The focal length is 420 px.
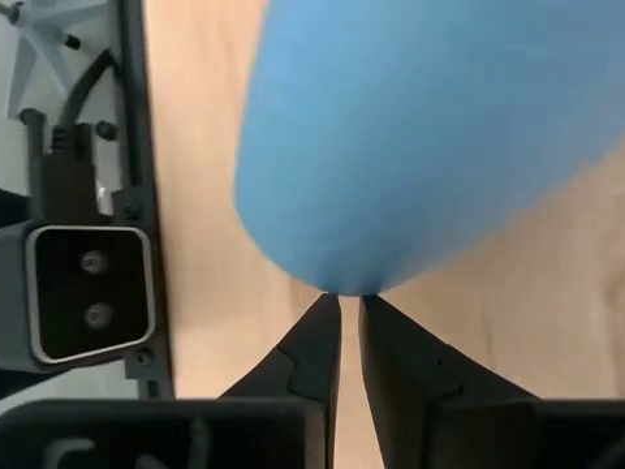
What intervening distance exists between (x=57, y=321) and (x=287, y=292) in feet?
0.234

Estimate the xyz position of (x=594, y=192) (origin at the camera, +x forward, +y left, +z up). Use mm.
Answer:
(109, -73, 11)

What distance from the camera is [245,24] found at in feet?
0.507

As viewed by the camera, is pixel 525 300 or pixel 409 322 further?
pixel 525 300

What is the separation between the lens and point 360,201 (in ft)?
0.337

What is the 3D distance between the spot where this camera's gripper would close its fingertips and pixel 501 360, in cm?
4.6

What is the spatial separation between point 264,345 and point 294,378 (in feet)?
0.294

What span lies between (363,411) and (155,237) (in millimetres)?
101

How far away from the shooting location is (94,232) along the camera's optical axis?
14.2 cm

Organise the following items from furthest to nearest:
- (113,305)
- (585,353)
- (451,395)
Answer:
(113,305) → (585,353) → (451,395)

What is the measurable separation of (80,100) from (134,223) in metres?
0.052

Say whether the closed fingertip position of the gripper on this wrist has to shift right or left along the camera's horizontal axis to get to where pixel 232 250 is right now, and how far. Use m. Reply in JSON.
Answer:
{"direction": "left", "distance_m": 0.041}

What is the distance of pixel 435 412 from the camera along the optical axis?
6.1 cm

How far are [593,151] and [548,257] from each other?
0.095ft

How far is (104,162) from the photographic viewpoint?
171 mm

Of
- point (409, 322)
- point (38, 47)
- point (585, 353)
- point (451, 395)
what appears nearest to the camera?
point (451, 395)

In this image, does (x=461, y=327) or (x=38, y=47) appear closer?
(x=461, y=327)

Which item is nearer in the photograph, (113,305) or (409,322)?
(409,322)

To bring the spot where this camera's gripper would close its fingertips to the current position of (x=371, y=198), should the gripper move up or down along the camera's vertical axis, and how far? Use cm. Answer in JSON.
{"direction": "up", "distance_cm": 2.8}

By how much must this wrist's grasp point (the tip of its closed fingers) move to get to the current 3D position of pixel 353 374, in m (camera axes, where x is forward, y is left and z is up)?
(0.027, -0.002, -0.026)

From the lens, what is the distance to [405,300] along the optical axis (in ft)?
0.424

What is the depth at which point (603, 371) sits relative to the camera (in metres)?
0.108

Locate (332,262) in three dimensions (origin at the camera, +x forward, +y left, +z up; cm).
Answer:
(11.1, -0.5, -0.7)

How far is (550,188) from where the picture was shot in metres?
0.112

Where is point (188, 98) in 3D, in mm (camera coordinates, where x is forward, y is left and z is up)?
(166, 49, 53)

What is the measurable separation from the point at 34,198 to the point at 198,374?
8.5 cm

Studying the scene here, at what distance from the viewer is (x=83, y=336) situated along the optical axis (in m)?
0.135
